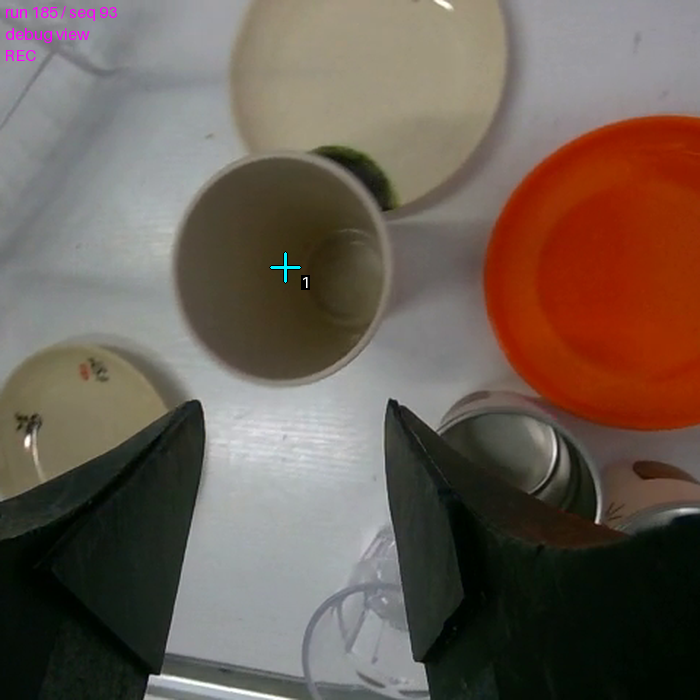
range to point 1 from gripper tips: 17.5 cm.
